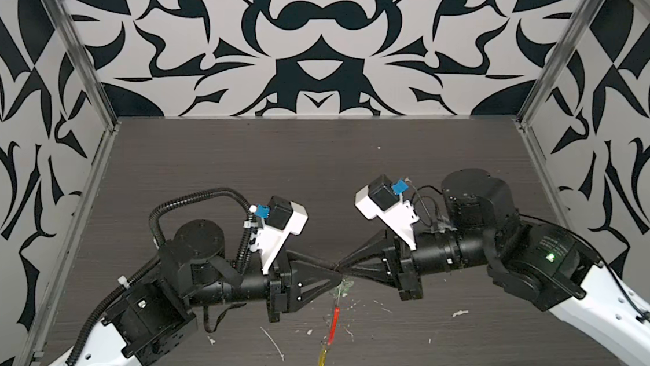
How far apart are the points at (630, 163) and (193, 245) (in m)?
0.878
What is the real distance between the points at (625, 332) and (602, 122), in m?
0.698
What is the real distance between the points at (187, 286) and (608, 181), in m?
0.923
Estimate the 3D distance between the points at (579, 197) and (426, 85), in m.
0.459
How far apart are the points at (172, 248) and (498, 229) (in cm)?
35.9
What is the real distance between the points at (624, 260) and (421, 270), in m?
0.636
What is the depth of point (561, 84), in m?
1.128
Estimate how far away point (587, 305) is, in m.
0.436
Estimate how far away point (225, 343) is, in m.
0.848
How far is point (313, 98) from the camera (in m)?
1.225
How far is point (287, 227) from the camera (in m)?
0.539
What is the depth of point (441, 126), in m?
1.251
